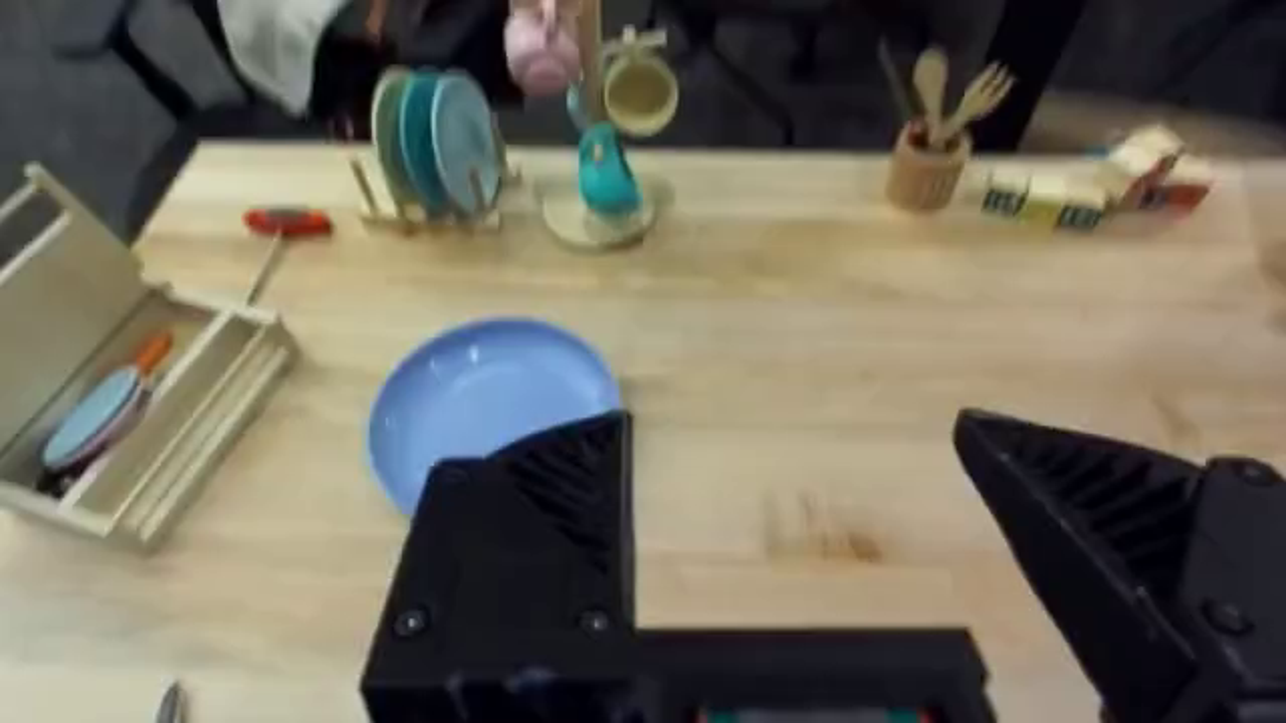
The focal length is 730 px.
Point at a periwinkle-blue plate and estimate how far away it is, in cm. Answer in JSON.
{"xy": [485, 392], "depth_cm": 54.8}
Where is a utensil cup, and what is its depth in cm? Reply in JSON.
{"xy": [929, 169], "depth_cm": 61.4}
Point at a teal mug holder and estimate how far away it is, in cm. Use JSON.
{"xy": [605, 169], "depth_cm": 58.1}
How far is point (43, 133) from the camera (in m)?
2.281
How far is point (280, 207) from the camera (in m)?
0.678
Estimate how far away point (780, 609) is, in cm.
45.2
